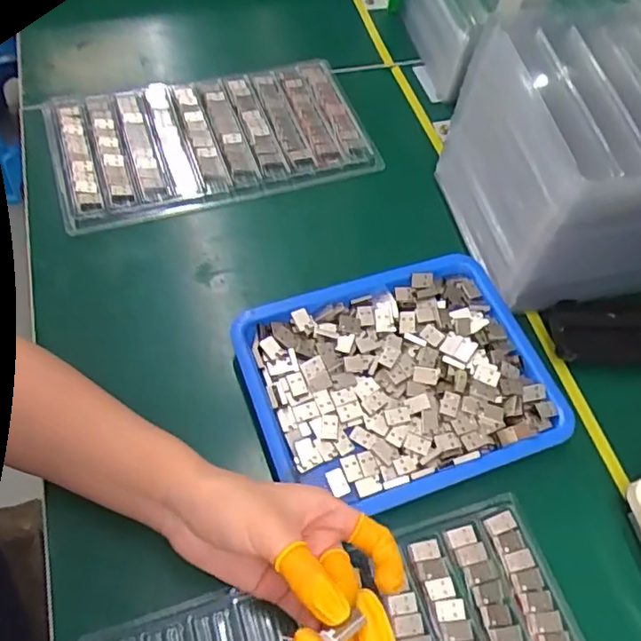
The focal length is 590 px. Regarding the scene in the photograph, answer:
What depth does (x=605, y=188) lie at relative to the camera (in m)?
0.385

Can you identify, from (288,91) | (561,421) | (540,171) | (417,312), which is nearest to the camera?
(561,421)

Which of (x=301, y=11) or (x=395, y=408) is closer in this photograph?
(x=395, y=408)

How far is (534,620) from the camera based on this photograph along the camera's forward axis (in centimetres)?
37.6

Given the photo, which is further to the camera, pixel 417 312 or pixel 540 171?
pixel 540 171

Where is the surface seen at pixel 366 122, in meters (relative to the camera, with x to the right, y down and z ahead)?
(0.057, -0.246, 0.738)

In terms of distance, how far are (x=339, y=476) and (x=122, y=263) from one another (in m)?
0.257

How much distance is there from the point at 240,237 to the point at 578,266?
294 mm

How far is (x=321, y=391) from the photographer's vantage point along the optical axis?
0.441 meters

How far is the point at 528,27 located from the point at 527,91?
5.0 centimetres

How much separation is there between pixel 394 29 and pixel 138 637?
0.742m

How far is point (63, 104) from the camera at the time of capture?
0.579 metres

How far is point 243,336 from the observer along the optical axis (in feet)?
1.478

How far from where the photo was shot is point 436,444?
16.48 inches

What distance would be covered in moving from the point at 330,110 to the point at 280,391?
1.086 ft

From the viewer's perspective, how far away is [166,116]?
60.6 cm

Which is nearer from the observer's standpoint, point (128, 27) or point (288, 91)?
point (288, 91)

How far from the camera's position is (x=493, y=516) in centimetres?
40.7

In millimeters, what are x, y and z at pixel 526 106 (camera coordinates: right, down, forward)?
(174, -181, 501)

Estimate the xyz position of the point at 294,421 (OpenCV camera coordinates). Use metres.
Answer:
(-0.019, 0.073, 0.428)

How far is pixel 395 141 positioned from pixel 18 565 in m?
0.605

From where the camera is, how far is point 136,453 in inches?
13.75

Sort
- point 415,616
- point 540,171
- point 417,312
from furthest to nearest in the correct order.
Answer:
point 540,171
point 417,312
point 415,616
